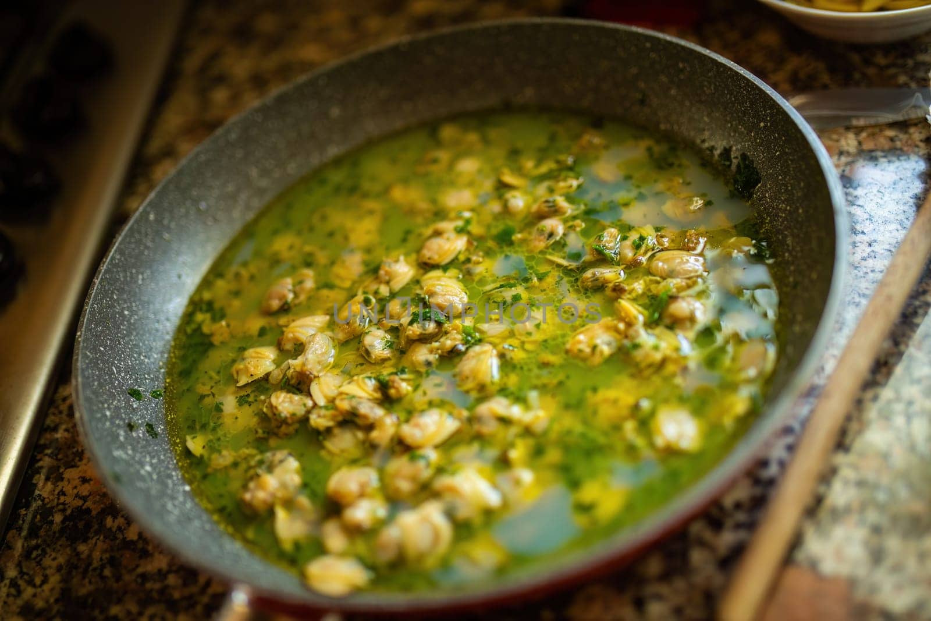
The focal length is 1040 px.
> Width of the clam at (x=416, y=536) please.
The width across the clam at (x=416, y=536) works out to 2.1 cm.
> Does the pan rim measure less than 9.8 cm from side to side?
No.
